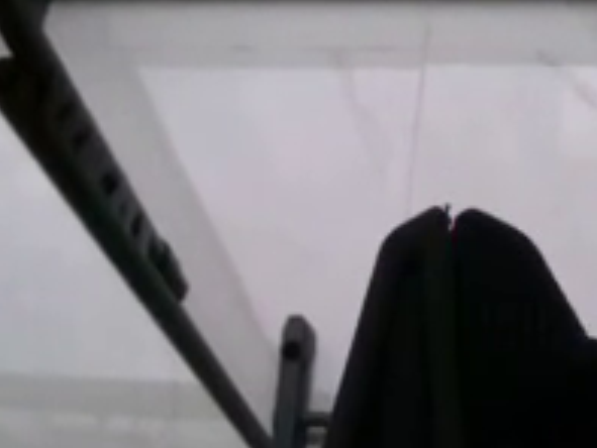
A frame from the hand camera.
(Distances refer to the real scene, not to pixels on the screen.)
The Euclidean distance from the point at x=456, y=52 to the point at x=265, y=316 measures 0.5 m.
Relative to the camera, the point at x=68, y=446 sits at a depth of 1.2 m.
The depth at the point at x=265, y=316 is 1.3 m.
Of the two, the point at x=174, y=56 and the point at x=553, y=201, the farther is the point at x=174, y=56.
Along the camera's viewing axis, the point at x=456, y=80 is 1.4 m out.
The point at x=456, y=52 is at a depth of 1.4 m.
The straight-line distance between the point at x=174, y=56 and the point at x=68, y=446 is 0.6 m.
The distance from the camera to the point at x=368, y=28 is 1.4 m.
